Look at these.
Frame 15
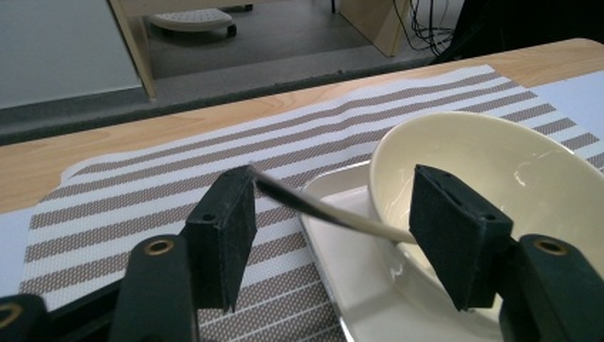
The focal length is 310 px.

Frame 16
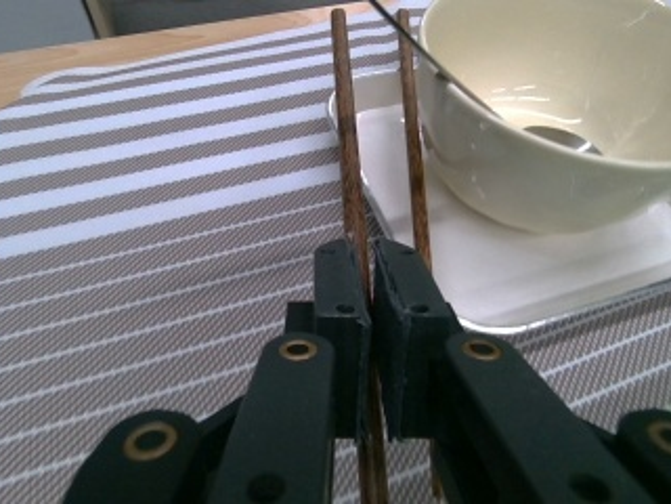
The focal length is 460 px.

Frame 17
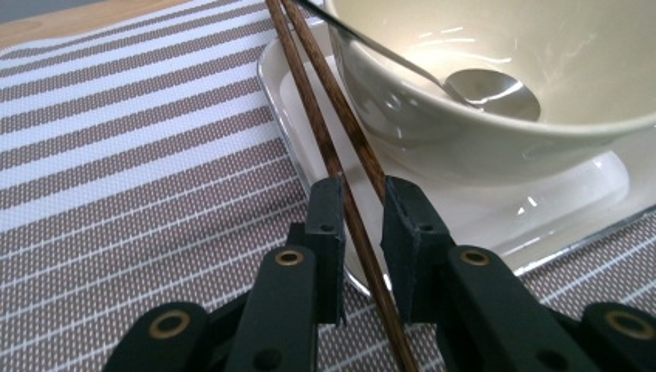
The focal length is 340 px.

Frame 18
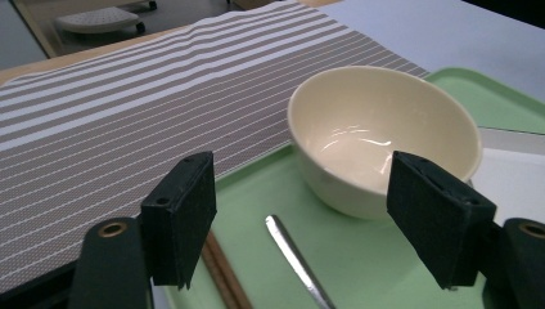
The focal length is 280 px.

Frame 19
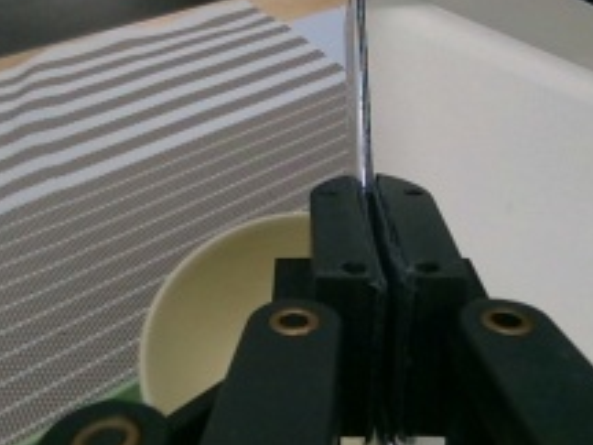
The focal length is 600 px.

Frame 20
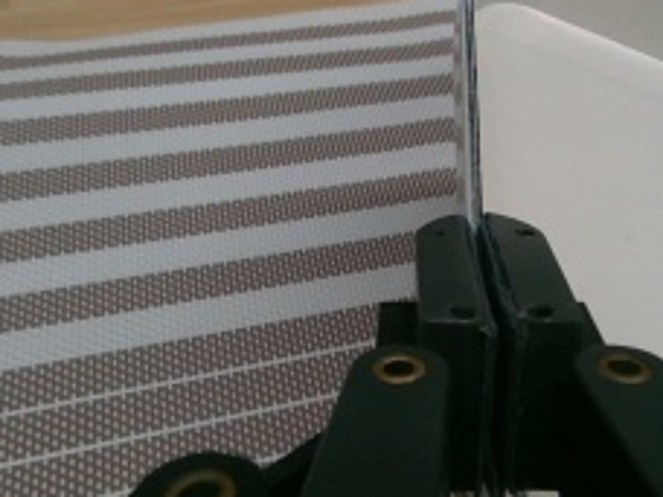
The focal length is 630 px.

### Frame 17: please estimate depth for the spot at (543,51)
153 mm.

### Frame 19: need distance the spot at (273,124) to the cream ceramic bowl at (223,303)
181 mm.

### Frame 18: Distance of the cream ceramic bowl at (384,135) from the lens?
238 mm.

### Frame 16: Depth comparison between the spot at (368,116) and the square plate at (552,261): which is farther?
The spot at (368,116).

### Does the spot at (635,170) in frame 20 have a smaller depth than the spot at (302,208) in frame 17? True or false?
False.

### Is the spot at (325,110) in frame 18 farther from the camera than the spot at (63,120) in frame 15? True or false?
False.

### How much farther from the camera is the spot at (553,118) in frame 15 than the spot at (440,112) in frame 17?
207 mm.

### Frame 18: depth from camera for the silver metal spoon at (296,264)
181 mm.

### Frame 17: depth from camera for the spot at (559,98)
148 mm.

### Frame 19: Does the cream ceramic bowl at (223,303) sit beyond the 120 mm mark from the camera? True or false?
True.

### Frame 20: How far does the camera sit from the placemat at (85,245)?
197 mm.

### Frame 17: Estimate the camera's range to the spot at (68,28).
236 mm.

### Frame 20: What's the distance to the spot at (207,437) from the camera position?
165 mm.

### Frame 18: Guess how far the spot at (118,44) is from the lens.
413 mm.

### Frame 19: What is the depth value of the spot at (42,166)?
354 mm.

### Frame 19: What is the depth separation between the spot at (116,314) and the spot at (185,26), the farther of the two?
195 mm.

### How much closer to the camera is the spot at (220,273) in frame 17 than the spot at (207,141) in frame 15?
127 mm.

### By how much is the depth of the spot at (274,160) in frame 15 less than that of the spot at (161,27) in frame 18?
1432 mm.

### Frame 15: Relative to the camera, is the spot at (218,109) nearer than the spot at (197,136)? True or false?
False.

